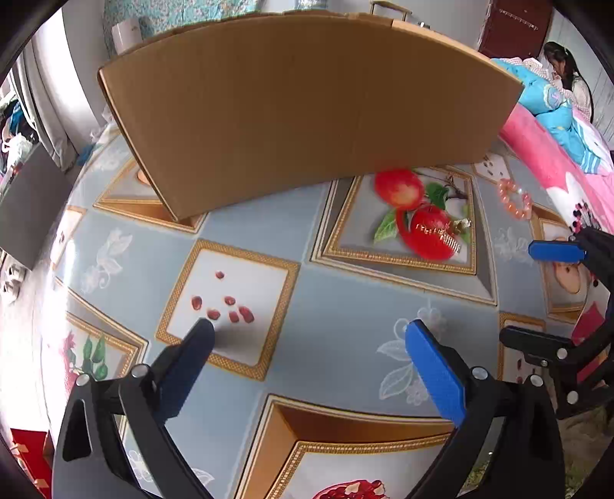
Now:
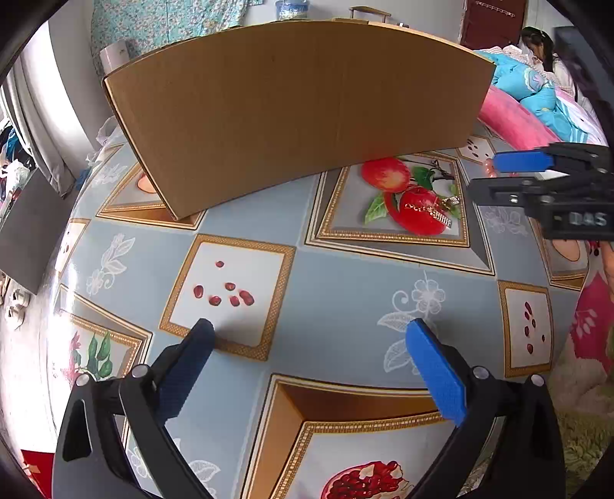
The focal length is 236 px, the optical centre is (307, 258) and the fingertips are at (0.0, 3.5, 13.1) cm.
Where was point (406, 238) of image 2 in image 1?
[414, 262]
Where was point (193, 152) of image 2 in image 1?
[195, 156]
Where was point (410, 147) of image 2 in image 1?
[425, 161]
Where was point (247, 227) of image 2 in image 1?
[250, 237]
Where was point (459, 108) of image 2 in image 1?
[482, 126]
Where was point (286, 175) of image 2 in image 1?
[295, 182]
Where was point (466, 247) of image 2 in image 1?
[472, 275]
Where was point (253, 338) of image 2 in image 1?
[251, 357]
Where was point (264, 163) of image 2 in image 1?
[273, 169]
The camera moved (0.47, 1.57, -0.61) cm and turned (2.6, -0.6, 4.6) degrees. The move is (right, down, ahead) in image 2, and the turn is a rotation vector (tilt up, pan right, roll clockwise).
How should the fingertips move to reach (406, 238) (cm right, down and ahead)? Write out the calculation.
Match in image 1: (414, 262)
Lens distortion: small
With the camera's turn undone = (414, 262) rotated by (-2.6, 0.6, -4.6) degrees = (418, 264)
Shift in y = 264 - 238 = 26 px
Pixels from centre = 264 - 258 = 6 px
Depth = (focal length * move down - pixels from centre * move ahead) / shift = (236 * 1.57 - 6 * (-0.61)) / 26 = (370.52 - (-3.66)) / 26 = 374.18 / 26 = 14.4 cm
Right of the camera ~ 6.5 cm
Down from the camera ~ -1.3 cm
From the fingertips = (right, down, depth) - fingertips = (6.5, -1.3, 14.4) - (0.0, 3.5, 13.1) = (6.5, -4.8, 1.3) cm
Would the fingertips close on that exact spot? no
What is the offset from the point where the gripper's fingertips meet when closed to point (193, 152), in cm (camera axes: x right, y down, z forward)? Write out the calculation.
Match in image 1: (195, 156)
Lens distortion: too large to triangulate
Depth ~ 11.2 cm
Right of the camera ~ -6.4 cm
Down from the camera ~ -6.0 cm
From the fingertips = (right, down, depth) - fingertips = (-6.4, -6.0, 11.2) - (0.0, 3.5, 13.1) = (-6.4, -9.5, -1.9) cm
Would the fingertips close on that exact spot? no
